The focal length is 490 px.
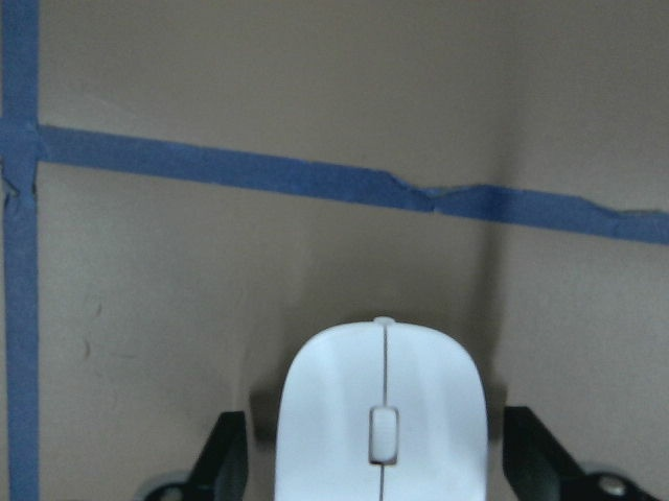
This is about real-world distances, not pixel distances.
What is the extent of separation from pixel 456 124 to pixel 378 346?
0.064 metres

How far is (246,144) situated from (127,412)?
3.65 inches

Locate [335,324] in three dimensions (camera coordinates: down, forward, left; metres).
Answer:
(0.022, 0.146, 0.000)

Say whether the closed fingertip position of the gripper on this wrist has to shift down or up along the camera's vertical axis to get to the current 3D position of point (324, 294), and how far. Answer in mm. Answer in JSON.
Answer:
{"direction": "up", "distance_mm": 45}

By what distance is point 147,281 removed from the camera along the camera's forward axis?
5.66 inches

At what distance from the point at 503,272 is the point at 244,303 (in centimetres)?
7.7

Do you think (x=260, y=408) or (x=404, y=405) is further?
(x=260, y=408)

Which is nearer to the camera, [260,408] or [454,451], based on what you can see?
[454,451]

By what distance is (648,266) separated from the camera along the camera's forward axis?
140 millimetres

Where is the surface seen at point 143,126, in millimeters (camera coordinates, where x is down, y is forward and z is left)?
(-34, 134, 53)

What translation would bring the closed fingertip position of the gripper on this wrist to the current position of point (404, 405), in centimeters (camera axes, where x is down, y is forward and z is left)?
(-1.6, -3.0, -0.6)

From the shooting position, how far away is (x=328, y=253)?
0.141 m

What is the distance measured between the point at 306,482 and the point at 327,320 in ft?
0.145

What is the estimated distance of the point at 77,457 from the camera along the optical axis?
158mm

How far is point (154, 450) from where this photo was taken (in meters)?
0.156

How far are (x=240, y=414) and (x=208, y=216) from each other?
6.0 centimetres

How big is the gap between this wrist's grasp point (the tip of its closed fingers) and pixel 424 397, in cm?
3.7

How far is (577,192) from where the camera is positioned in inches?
5.35

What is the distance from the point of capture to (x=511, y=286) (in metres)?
0.142

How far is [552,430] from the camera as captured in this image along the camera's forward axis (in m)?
0.152

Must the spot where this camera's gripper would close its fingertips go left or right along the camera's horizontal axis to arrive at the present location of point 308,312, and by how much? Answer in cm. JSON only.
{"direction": "left", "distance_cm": 2.0}

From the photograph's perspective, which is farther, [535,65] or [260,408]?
[260,408]

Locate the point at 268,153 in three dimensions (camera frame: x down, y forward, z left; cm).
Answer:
(-2.7, 13.5, 1.9)

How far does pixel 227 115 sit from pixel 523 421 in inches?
4.66

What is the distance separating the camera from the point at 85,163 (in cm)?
13.7
